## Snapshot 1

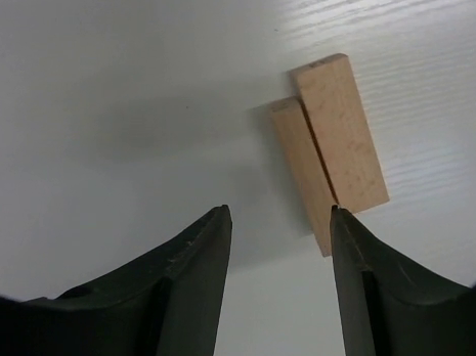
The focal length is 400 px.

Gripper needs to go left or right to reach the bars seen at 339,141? Right, I think.
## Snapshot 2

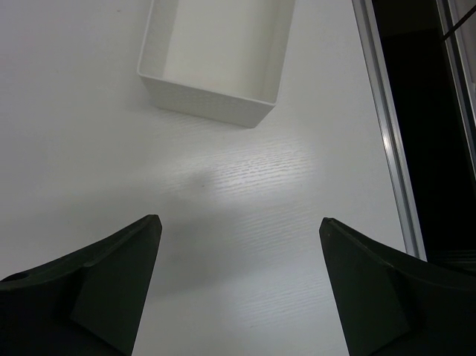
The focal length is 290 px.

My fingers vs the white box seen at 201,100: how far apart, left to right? Roughly 35 mm to the left for the white box seen at 201,100.
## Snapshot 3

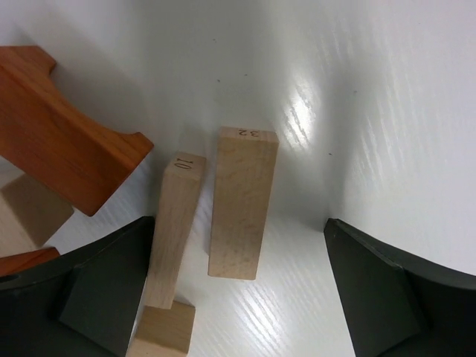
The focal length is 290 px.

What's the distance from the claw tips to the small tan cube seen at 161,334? Distance is 73 mm.
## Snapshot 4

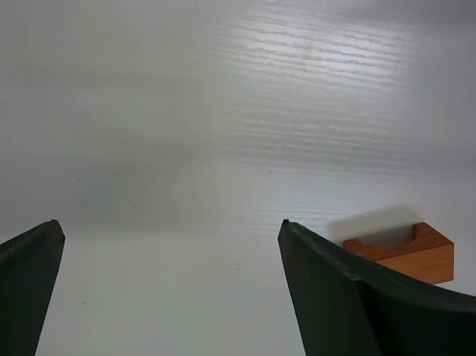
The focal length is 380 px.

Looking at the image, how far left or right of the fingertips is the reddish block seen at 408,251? Looks like 148 mm to the right.
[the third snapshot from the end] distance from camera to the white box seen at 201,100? The camera is 271 mm from the white box seen at 201,100.
